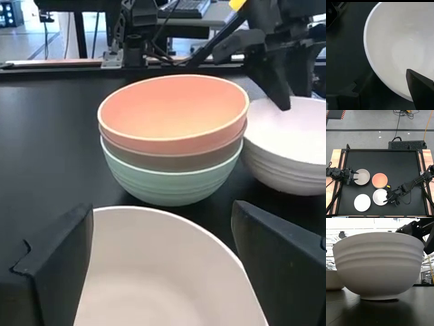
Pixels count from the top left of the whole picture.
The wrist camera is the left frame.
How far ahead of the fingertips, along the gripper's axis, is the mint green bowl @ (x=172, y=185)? roughly 16.2 centimetres
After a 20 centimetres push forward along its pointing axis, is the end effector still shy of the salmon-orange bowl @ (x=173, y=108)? yep
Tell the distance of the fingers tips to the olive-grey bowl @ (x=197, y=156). roughly 16.2 centimetres
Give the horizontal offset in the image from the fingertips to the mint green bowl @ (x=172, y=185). 2.3 centimetres right
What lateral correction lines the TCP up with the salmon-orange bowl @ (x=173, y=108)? 3.6 centimetres right
